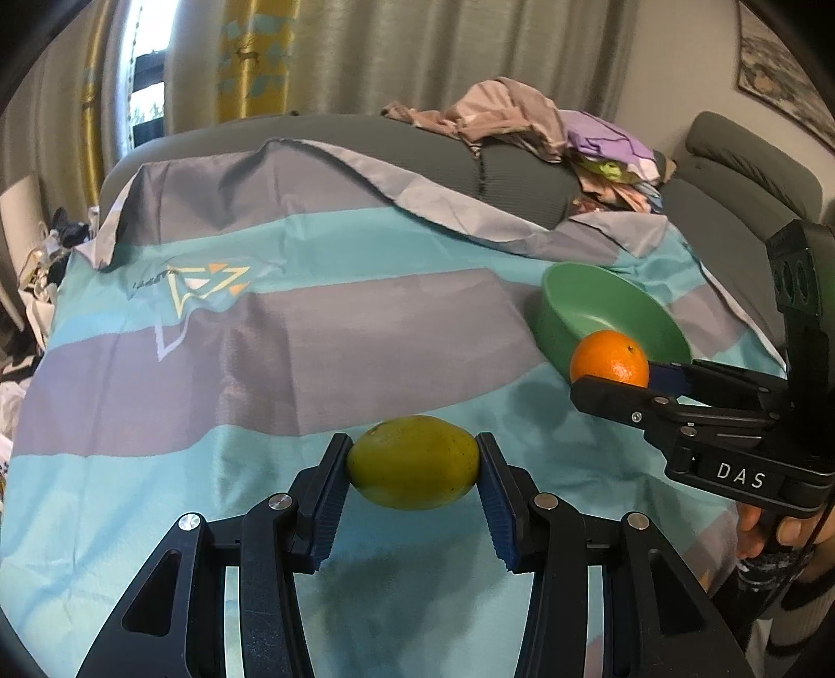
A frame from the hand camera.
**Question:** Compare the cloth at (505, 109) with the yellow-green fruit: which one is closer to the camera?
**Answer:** Of the yellow-green fruit and the cloth at (505, 109), the one nearer the lens is the yellow-green fruit.

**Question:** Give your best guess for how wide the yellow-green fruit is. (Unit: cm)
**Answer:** The width of the yellow-green fruit is 4.4 cm.

